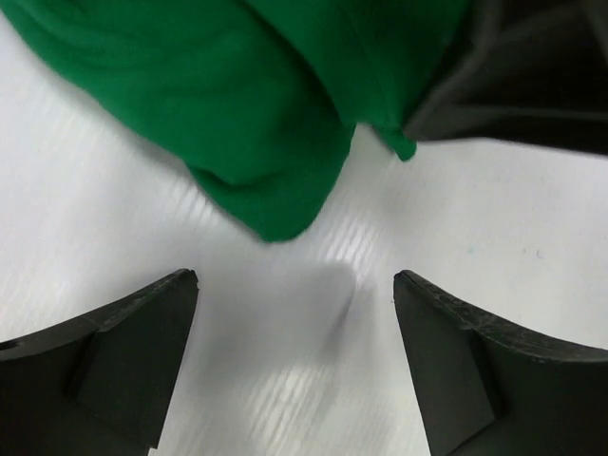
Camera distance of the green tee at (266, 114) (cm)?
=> about 12.6 centimetres
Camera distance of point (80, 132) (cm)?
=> about 13.6 centimetres
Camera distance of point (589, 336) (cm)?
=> about 20.7 centimetres
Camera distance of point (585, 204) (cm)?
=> about 20.8 centimetres
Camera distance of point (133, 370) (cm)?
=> about 10.0 centimetres
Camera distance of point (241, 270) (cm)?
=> about 15.2 centimetres
